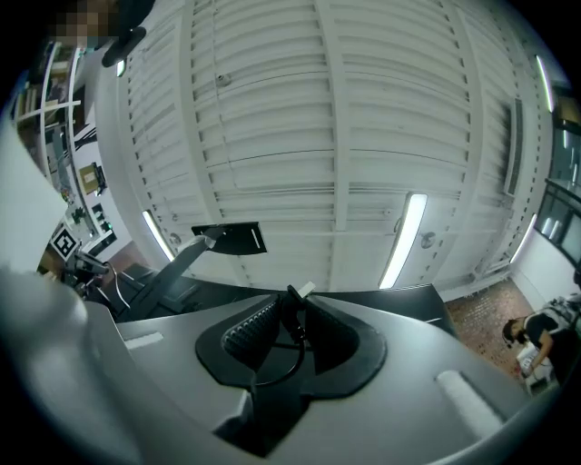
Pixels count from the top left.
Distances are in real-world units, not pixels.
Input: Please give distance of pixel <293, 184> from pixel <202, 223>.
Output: About 4.8 feet apart.
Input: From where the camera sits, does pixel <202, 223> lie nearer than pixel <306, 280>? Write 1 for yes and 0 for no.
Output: 1
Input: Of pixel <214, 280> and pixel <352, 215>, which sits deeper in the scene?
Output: The more distant is pixel <214, 280>.
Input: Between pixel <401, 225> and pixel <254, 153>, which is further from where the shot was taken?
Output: Probably pixel <254, 153>.
